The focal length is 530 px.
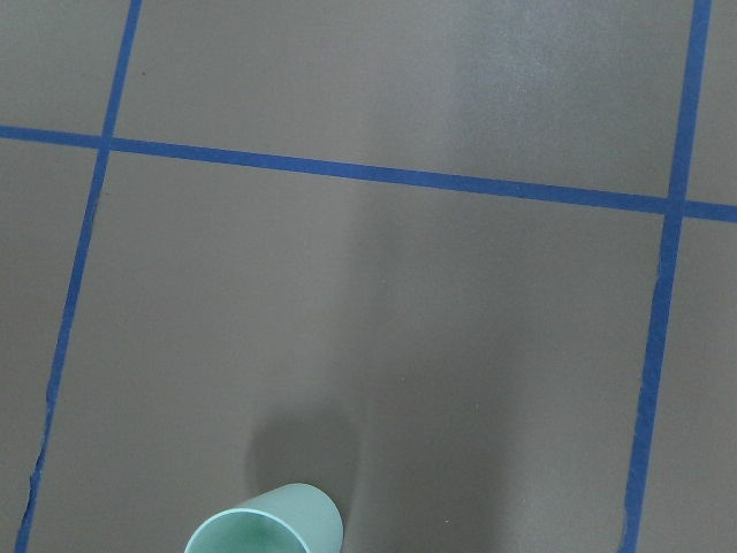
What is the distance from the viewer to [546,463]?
32.5cm

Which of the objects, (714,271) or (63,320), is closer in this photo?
(714,271)

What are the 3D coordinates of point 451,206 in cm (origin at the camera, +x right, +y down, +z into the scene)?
(5.5, -4.5, 35.1)

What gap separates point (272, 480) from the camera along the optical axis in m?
0.359

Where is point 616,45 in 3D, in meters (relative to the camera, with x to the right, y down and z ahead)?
(0.159, -0.147, 0.339)

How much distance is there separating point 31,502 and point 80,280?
0.555 ft

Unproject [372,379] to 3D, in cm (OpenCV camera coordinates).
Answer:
(0.2, 7.0, 35.1)

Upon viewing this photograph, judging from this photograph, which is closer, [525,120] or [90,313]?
[525,120]

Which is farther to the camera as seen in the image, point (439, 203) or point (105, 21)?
point (105, 21)

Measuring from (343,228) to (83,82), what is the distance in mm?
246

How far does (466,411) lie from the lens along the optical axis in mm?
337

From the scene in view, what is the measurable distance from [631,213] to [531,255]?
6.5 centimetres

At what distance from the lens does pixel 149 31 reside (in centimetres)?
41.1

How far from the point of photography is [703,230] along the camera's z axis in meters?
0.320

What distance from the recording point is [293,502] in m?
0.300

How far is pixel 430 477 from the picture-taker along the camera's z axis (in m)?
0.338

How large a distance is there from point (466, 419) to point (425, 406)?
0.027 metres

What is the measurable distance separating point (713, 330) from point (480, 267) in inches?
5.51

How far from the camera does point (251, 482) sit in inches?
14.23

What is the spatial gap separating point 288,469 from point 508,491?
0.470 ft

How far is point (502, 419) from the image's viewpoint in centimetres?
33.3
